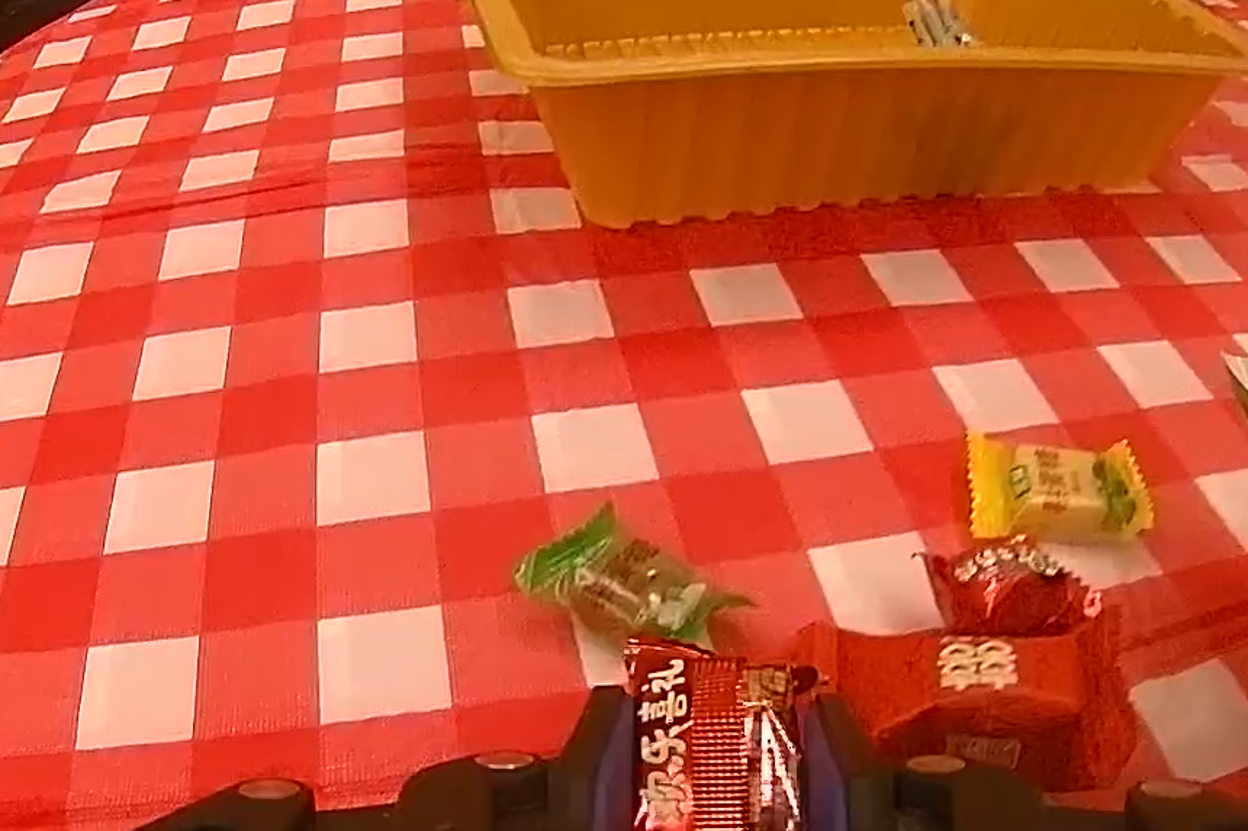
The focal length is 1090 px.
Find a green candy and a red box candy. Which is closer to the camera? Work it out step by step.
Green candy: pixel (624, 583), depth ≈ 21.8 cm
Red box candy: pixel (980, 704), depth ≈ 17.9 cm
Comparison: 17.9 < 21.8
Closer to the camera: red box candy
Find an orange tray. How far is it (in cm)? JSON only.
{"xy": [868, 131], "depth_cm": 32.6}
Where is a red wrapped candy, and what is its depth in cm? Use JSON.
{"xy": [1009, 583], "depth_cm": 21.5}
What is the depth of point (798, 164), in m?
0.331
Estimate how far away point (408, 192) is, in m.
0.346
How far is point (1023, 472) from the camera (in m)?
0.255
